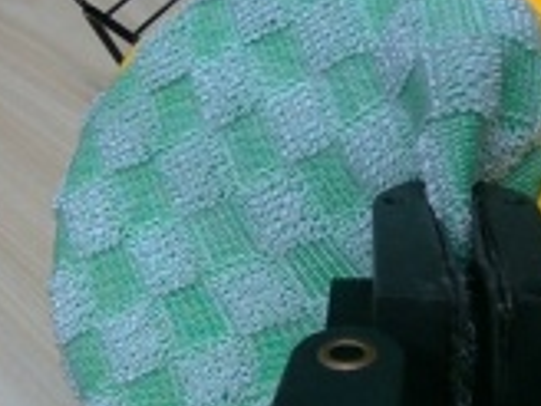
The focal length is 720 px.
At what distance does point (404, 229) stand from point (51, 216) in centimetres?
23.7

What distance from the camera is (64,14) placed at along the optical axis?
1.168 feet

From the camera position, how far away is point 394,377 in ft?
0.22

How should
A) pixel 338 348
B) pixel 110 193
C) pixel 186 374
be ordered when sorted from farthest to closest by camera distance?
pixel 110 193 → pixel 186 374 → pixel 338 348

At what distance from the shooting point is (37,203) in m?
0.31

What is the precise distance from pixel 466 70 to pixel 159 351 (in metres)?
0.07

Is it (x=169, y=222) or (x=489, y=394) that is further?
(x=169, y=222)

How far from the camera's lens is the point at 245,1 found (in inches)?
5.77

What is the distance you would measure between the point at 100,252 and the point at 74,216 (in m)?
0.01

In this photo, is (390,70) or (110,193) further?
(110,193)

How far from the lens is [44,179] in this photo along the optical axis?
1.028 feet

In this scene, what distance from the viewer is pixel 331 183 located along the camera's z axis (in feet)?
0.40

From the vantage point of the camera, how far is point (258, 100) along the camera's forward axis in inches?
5.37

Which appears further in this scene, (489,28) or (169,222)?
(169,222)

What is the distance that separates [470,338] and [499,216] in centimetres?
1.6

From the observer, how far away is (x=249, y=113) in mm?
137

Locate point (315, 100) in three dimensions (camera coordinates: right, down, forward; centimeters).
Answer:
(0.8, -1.8, 12.8)

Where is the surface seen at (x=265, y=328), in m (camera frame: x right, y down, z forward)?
(0.000, 0.021, 0.122)

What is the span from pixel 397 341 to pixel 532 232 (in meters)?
0.02

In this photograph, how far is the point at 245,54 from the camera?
0.466 feet

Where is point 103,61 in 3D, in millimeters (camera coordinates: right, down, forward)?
(-73, -64, 338)

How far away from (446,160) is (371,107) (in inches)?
0.85

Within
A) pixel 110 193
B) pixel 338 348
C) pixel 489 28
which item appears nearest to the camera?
pixel 338 348
